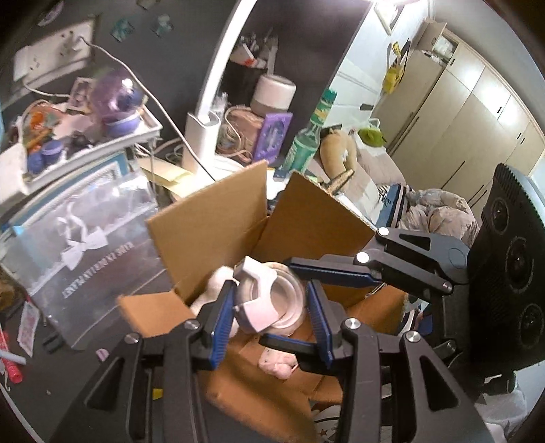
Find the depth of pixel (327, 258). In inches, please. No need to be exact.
5
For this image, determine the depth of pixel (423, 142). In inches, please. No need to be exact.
71
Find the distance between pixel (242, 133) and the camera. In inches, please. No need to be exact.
17
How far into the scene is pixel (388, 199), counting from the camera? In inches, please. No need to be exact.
49
